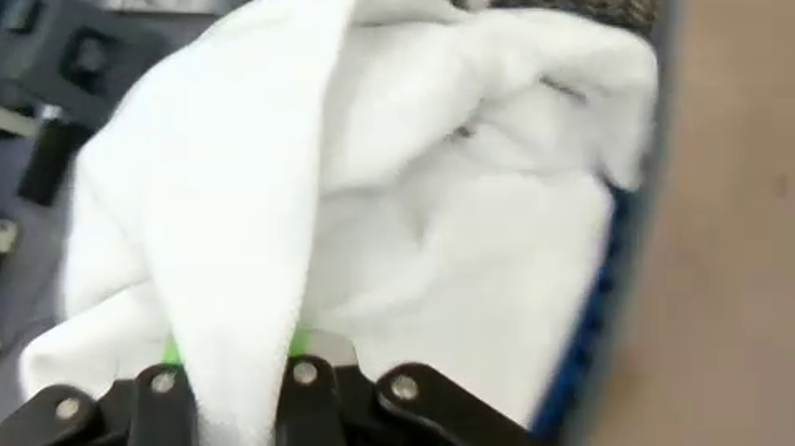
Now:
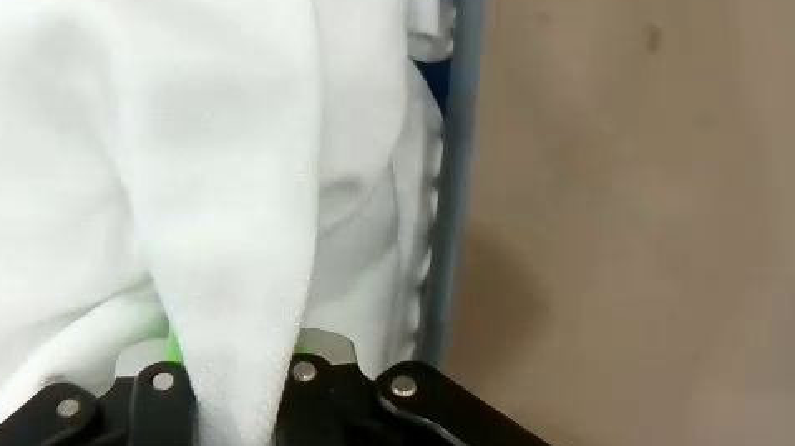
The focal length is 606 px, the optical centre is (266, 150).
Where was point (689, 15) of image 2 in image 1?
out of view
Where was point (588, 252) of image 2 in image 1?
[711, 362]
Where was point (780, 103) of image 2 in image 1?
out of view
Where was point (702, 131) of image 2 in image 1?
out of view
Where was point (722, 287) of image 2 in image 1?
out of view
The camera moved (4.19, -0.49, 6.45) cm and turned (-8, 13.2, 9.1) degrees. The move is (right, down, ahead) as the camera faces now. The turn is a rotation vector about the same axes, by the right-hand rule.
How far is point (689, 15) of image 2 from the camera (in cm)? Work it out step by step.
In image 1: out of view, so can't triangulate
Depth by eye ≈ 23.0 cm
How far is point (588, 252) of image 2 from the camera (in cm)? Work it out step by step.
In image 1: (711, 362)
Lens distortion: too large to triangulate
Depth by eye ≈ 24.2 cm
